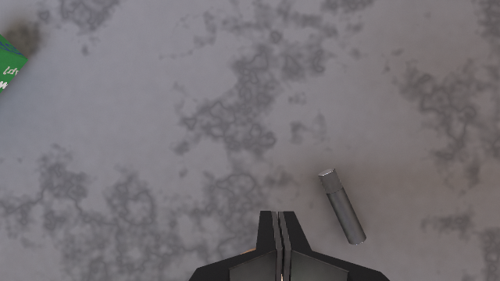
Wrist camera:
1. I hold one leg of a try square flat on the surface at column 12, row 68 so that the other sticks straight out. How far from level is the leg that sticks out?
About 0 degrees.
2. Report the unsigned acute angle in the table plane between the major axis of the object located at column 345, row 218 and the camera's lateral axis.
About 65 degrees.
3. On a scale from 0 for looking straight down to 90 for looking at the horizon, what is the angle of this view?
About 2 degrees.
